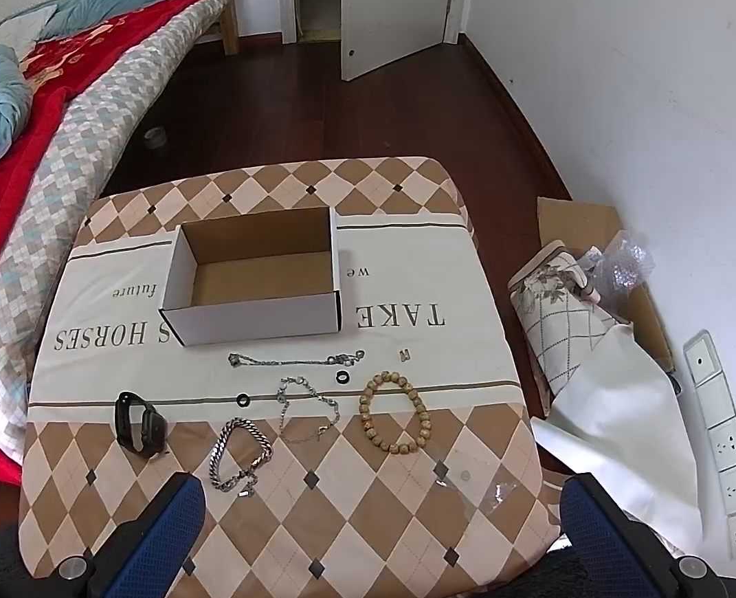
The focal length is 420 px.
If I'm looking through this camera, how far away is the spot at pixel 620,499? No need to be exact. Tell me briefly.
570 millimetres.
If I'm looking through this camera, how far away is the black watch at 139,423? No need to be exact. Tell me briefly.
384 millimetres.
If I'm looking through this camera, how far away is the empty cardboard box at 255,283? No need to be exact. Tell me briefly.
485 millimetres.
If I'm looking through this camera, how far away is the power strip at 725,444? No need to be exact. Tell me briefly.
541 millimetres.
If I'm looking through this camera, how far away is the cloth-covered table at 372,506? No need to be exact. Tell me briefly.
348 millimetres.
